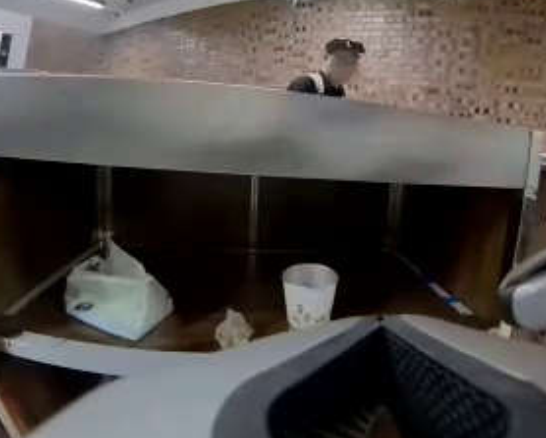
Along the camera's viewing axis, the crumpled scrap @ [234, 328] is 40 cm out.
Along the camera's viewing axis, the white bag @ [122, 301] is 40 cm out.
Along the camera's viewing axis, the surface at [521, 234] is 31 cm out.
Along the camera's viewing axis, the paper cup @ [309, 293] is 37 cm out.
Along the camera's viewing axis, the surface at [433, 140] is 27 cm out.
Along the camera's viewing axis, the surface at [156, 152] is 26 cm out.
